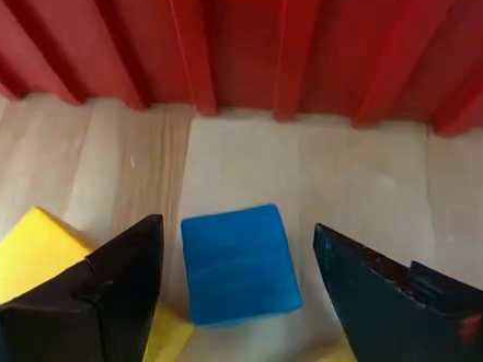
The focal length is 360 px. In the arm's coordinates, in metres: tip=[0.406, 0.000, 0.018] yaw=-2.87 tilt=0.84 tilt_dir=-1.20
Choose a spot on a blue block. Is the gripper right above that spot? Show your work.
Blue block: at (240, 265)
Spot straight below the gripper: (236, 230)
Gap right in the picture ≈ 0.001 m
Gap up in the picture ≈ -0.012 m
Picture right, in the arm's axes = (cos(yaw), sin(yaw)) = (cos(-2.87), sin(-2.87)) = (-0.963, -0.268)
Picture up, in the arm's axes = (-sin(yaw), cos(yaw)) = (0.268, -0.963)
Move = gap right · picture right + gap up · picture up = 0.001 · (-0.963, -0.268) + (-0.012) · (0.268, -0.963) = (-0.004, 0.011) m
New position = tip + move = (0.406, 0.000) + (-0.004, 0.011) = (0.402, 0.011) m
Distance to move = √((-0.004)² + 0.011²) = 0.012 m
Lined up (within 0.02 m)? 0.012 < 0.02, so yes
